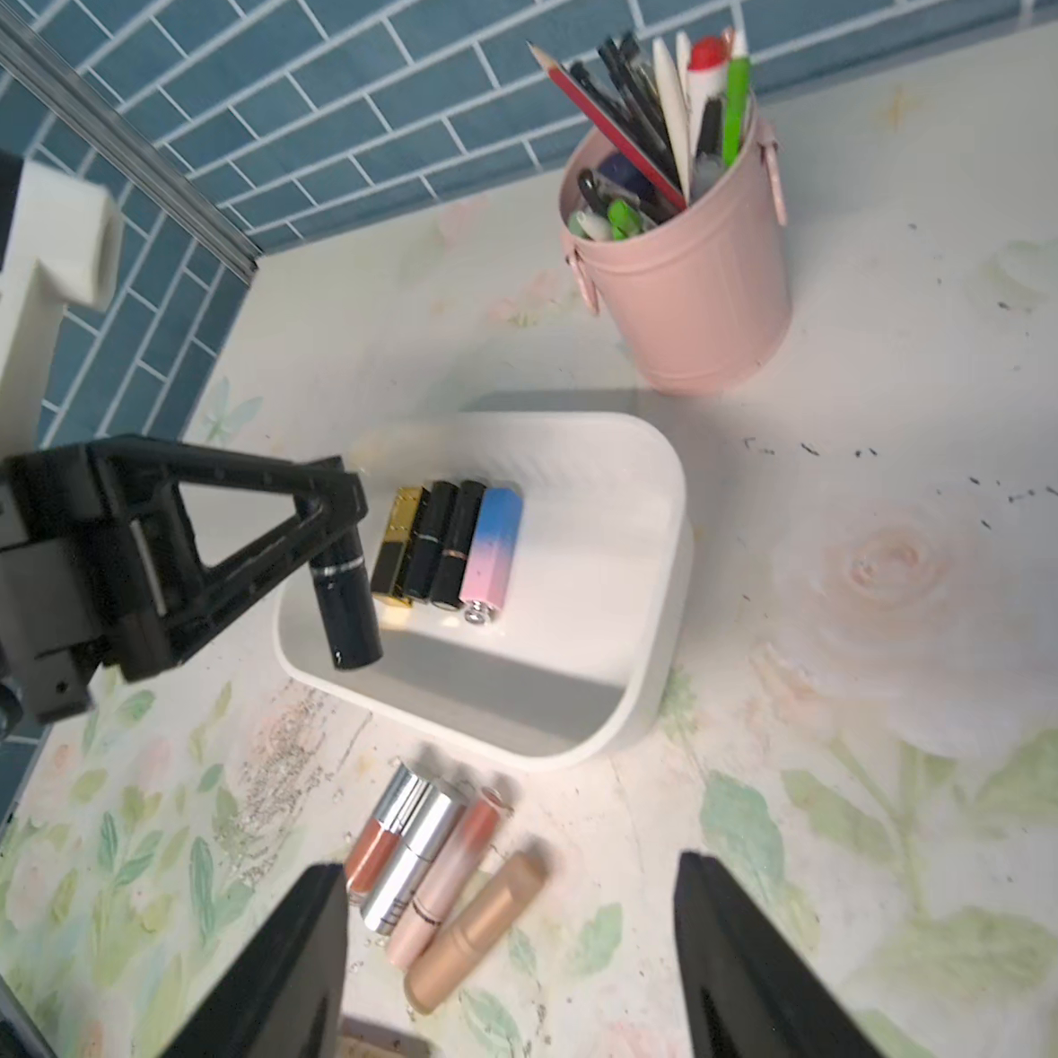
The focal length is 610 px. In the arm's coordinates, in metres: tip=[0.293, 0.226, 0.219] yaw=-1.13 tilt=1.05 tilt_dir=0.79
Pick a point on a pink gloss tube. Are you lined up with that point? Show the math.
Pink gloss tube: pixel (465, 850)
Where the gripper would land, going straight down: (751, 889)
Offset right in the picture: about -0.135 m
Offset up in the picture: about 0.015 m
Picture right, in the arm's axes = (cos(yaw), sin(yaw)) = (cos(-1.13), sin(-1.13)) = (0.427, -0.904)
Picture up, in the arm's axes = (-sin(yaw), cos(yaw)) = (0.904, 0.427)
Move = offset right * picture right + offset up * picture up = -0.135 * (0.427, -0.904) + 0.015 * (0.904, 0.427) = (-0.044, 0.128) m
New position = tip + move = (0.293, 0.226) + (-0.044, 0.128) = (0.249, 0.354) m
Distance to move = sqrt((-0.044)^2 + 0.128^2) = 0.135 m
Lined up (within 0.02 m)? 0.135 >= 0.02, so no
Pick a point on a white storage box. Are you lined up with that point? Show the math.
White storage box: pixel (537, 689)
Where the gripper would land, going straight down: (751, 889)
Offset right in the picture: about -0.098 m
Offset up in the picture: about 0.092 m
Picture right, in the arm's axes = (cos(yaw), sin(yaw)) = (cos(-1.13), sin(-1.13)) = (0.427, -0.904)
Picture up, in the arm's axes = (-sin(yaw), cos(yaw)) = (0.904, 0.427)
Move = offset right * picture right + offset up * picture up = -0.098 * (0.427, -0.904) + 0.092 * (0.904, 0.427) = (0.041, 0.128) m
New position = tip + move = (0.293, 0.226) + (0.041, 0.128) = (0.334, 0.354) m
Distance to move = sqrt(0.041^2 + 0.128^2) = 0.134 m
Lined up (within 0.02 m)? 0.134 >= 0.02, so no
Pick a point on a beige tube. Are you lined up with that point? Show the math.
Beige tube: pixel (483, 921)
Where the gripper would land, going straight down: (751, 889)
Offset right in the picture: about -0.124 m
Offset up in the picture: about -0.014 m
Picture right, in the arm's axes = (cos(yaw), sin(yaw)) = (cos(-1.13), sin(-1.13)) = (0.427, -0.904)
Picture up, in the arm's axes = (-sin(yaw), cos(yaw)) = (0.904, 0.427)
Move = offset right * picture right + offset up * picture up = -0.124 * (0.427, -0.904) + (-0.014) * (0.904, 0.427) = (-0.066, 0.106) m
New position = tip + move = (0.293, 0.226) + (-0.066, 0.106) = (0.227, 0.332) m
Distance to move = sqrt((-0.066)^2 + 0.106^2) = 0.125 m
Lined up (within 0.02 m)? 0.125 >= 0.02, so no
